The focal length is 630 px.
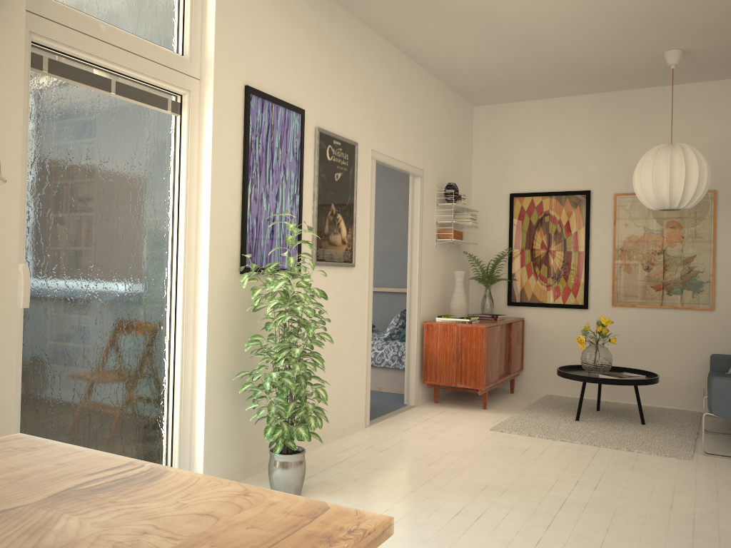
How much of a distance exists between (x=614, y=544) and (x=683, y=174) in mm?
2965

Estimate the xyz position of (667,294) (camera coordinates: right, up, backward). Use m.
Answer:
(2.72, -0.23, -5.70)

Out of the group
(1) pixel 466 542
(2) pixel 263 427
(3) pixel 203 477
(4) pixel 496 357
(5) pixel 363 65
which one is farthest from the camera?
(4) pixel 496 357

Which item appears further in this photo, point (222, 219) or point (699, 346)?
point (699, 346)

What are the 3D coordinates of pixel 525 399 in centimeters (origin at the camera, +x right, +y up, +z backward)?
(148, -120, -586)

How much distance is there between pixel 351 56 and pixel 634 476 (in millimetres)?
3196

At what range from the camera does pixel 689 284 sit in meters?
5.62

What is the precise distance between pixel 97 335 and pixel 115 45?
49.1 inches

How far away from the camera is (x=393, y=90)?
493cm

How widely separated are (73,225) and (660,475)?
133 inches

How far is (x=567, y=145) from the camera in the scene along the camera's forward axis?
6151 mm

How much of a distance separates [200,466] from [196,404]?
0.30 m

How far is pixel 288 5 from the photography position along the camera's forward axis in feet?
12.1

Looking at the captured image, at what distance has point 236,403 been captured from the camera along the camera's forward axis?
3341mm

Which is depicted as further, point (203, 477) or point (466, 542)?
point (466, 542)

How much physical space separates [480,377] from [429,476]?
1.78 meters

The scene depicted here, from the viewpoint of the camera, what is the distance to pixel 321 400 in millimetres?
3131

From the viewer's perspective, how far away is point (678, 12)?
418 cm

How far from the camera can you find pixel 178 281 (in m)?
3.10

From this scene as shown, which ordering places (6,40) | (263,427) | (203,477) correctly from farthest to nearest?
1. (263,427)
2. (6,40)
3. (203,477)

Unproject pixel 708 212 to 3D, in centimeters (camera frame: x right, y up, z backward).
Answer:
(301, 49, -556)

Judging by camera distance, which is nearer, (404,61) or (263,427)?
(263,427)

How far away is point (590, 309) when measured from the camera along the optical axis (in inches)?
237
